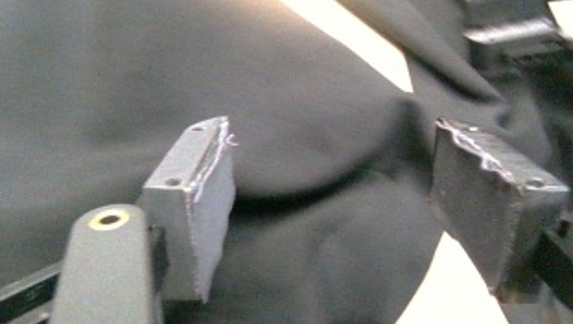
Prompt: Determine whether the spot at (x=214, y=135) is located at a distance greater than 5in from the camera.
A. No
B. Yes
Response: A

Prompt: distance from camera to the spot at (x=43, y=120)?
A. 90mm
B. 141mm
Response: B

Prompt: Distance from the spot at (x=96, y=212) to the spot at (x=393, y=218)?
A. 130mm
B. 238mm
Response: A

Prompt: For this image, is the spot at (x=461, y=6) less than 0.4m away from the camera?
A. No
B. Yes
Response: B

